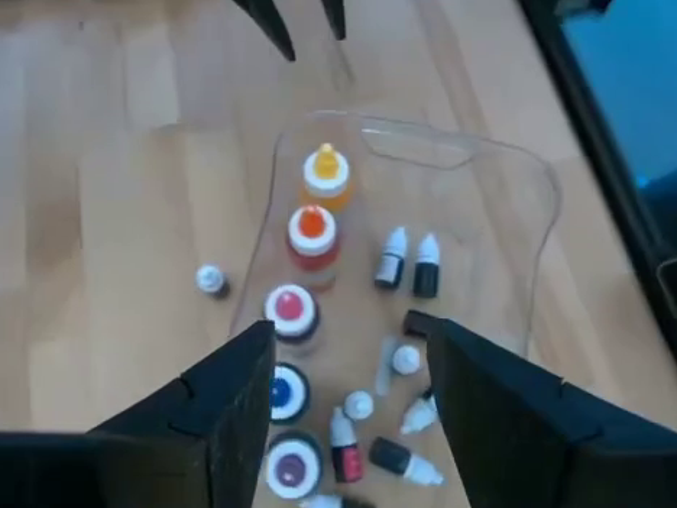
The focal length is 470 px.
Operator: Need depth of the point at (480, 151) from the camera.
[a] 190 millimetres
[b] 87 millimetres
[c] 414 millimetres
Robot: c
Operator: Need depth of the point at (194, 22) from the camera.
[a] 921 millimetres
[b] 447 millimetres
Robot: b
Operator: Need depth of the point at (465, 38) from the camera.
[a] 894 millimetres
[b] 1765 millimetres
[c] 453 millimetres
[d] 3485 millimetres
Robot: c
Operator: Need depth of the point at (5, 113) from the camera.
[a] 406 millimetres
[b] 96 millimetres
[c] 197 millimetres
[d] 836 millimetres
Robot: a
